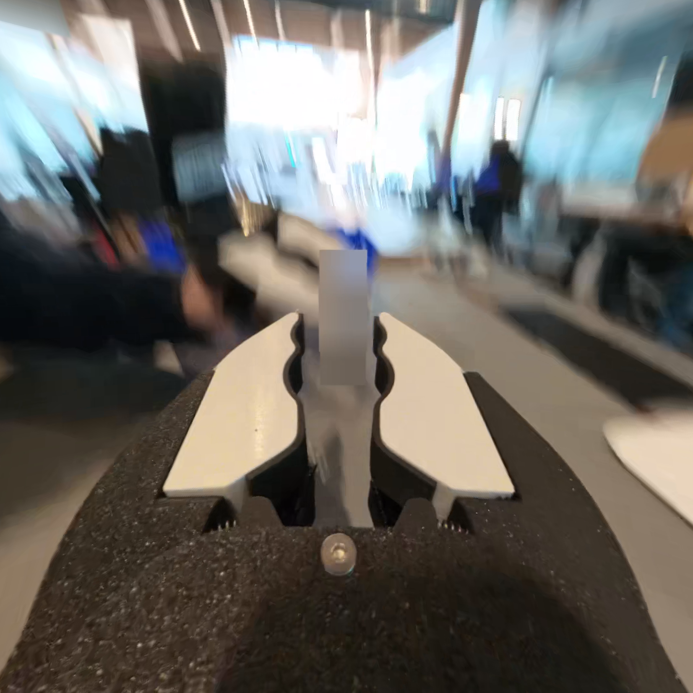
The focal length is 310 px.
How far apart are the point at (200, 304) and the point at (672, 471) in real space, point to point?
Roughly 37.0 centimetres.

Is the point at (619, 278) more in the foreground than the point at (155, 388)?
No.

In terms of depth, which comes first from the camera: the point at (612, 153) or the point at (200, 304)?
The point at (200, 304).

